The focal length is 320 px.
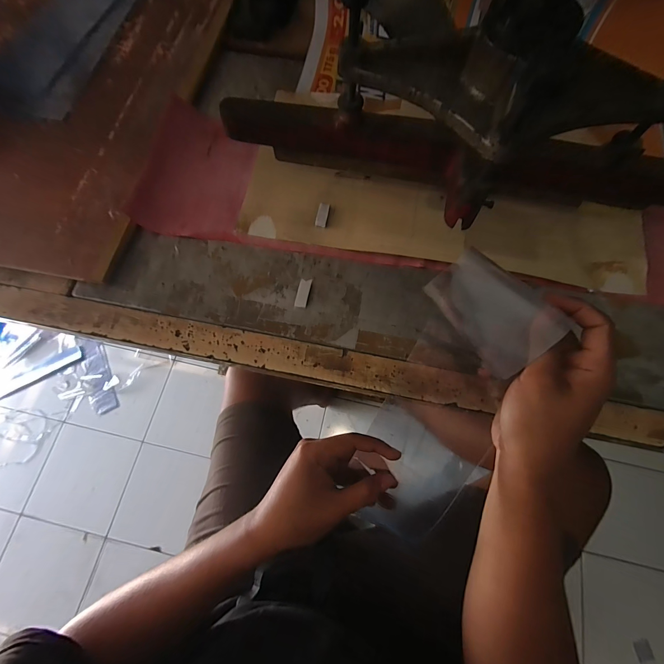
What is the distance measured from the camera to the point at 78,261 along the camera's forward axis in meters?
0.349

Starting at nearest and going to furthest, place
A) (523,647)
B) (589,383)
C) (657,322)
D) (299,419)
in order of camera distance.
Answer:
(589,383)
(523,647)
(657,322)
(299,419)

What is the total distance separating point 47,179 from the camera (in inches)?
14.85

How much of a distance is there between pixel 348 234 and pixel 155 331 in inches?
9.07

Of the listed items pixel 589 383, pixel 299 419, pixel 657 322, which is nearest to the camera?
pixel 589 383

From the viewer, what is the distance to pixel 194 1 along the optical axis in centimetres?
48.1

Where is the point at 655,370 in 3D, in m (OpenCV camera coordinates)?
(0.315, 0.038, 0.313)

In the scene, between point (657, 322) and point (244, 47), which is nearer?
point (657, 322)

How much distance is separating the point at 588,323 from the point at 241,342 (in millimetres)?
307

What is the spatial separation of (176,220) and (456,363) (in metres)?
0.337

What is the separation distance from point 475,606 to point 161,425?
1151mm

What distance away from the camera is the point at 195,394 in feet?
3.988

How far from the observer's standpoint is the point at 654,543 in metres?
1.083

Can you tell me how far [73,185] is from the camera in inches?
14.67

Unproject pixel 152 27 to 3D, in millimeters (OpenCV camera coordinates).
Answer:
(-259, -438, 464)

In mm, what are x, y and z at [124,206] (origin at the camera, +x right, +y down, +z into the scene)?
(-233, -141, 363)

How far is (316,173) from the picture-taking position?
1.284 feet

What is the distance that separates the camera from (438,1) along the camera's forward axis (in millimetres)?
280

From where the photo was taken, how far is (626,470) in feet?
3.741

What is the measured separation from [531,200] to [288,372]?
1.052 feet

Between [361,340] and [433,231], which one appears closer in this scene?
[361,340]

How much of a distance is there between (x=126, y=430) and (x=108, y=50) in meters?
1.137

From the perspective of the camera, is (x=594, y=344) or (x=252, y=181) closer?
(x=594, y=344)
